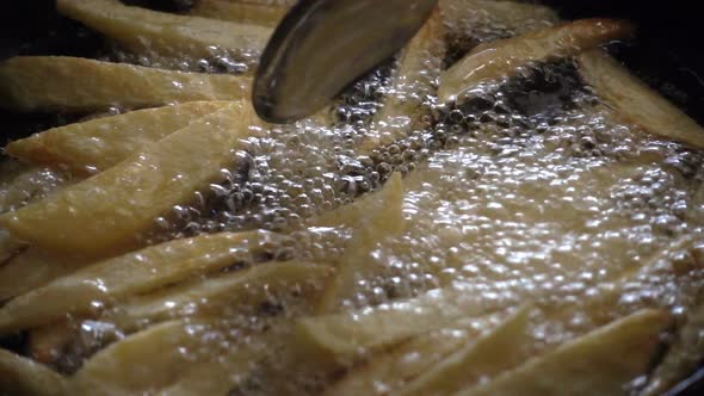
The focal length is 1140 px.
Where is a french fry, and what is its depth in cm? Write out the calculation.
Location: (107, 137)
Edges: (5, 152), (229, 104)
Span in the image = √((229 − 5)² + (152 − 104)²) = 229 px
True span ≈ 7.0 cm
Depth = focal length × true span ÷ span in the image = 1140 × 7.0 ÷ 229 = 34.8 cm
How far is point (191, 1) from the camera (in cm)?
42.0
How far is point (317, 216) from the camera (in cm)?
34.0
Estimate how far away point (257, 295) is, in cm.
32.1
